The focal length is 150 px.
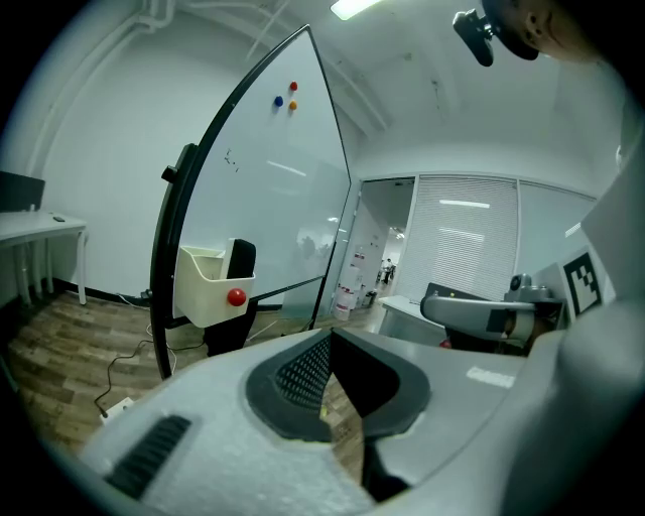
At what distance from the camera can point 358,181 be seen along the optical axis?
242.5 centimetres

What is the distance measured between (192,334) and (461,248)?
274.6cm

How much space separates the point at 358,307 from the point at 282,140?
326.6 centimetres

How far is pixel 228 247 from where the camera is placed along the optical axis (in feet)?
0.81

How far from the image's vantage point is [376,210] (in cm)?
291.7

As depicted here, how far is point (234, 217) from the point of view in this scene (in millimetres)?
306

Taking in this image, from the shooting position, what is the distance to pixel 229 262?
240 mm

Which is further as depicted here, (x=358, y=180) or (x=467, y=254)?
(x=358, y=180)

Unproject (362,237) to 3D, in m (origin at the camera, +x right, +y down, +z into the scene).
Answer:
(0.666, -0.329, 2.803)

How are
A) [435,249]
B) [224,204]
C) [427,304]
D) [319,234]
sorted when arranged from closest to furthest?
[427,304] → [224,204] → [319,234] → [435,249]

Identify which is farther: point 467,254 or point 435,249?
point 435,249

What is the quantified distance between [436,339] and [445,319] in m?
1.81

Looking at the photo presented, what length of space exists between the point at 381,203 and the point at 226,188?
312.1 centimetres

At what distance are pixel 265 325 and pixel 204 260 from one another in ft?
5.74

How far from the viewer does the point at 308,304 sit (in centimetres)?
216.0

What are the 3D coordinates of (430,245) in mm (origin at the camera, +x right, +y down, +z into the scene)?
(1196, -108, 1551)

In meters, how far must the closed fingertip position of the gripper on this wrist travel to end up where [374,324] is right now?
2.81

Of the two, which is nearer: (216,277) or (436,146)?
(216,277)

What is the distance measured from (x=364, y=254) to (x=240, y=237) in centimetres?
279.4

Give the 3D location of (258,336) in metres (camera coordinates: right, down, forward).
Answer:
(-0.720, 0.859, 1.412)

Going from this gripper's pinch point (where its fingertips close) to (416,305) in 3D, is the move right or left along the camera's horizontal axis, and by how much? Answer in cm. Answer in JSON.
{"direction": "right", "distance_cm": 89.7}

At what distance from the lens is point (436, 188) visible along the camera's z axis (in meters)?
1.57

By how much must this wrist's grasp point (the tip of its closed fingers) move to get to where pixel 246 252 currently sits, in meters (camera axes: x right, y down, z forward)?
(-0.158, -0.058, 0.154)

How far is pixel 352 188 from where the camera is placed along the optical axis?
2322 mm

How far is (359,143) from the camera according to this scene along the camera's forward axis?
2.54 meters

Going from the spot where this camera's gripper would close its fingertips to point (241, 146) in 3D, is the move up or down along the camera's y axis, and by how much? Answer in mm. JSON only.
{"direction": "up", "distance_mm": 282}

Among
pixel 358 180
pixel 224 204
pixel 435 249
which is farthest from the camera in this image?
pixel 358 180
